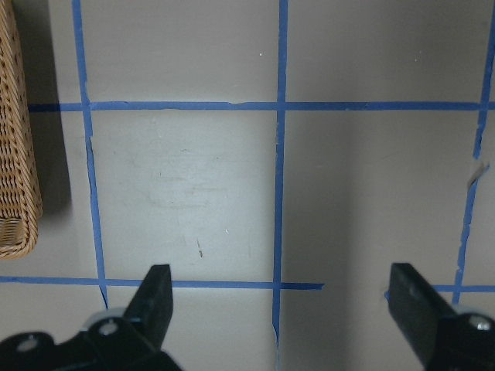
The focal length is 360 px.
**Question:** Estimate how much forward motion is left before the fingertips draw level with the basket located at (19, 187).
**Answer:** 24.2 centimetres

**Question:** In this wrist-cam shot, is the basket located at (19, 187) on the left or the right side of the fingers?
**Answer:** left

